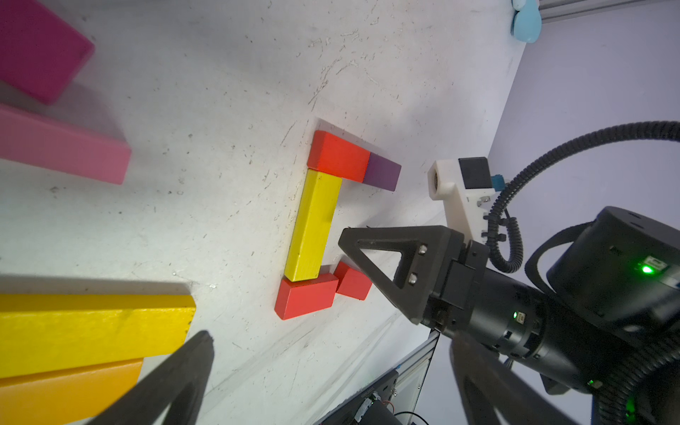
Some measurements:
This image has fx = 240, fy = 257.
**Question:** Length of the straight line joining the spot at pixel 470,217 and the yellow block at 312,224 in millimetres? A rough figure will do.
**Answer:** 134mm

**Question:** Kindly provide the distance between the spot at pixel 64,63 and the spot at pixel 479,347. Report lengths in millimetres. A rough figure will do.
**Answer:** 179mm

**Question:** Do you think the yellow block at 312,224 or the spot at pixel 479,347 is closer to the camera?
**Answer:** the spot at pixel 479,347

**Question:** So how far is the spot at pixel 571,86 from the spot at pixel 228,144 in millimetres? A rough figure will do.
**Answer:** 655mm

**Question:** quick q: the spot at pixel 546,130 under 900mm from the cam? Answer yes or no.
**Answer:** yes

